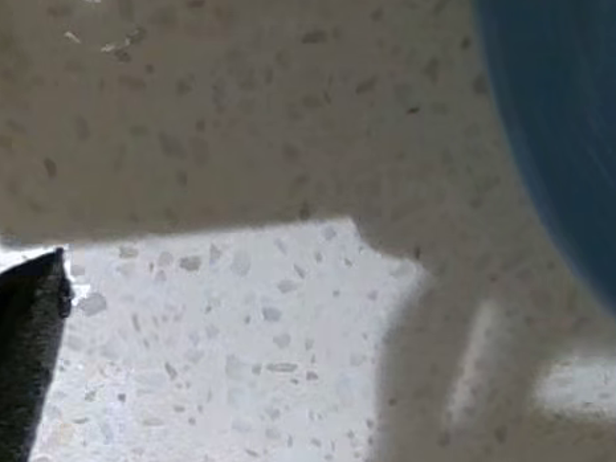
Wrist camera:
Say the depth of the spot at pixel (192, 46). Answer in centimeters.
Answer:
Roughly 13.5 centimeters
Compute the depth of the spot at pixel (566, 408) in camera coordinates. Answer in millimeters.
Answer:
Roughly 179 millimeters
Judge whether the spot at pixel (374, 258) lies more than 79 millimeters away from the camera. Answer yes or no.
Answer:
Yes
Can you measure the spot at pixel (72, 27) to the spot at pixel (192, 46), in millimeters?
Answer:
Roughly 18 millimeters
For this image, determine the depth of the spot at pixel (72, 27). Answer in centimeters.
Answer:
Roughly 13.1 centimeters
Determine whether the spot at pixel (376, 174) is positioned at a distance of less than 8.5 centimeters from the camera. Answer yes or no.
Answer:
No
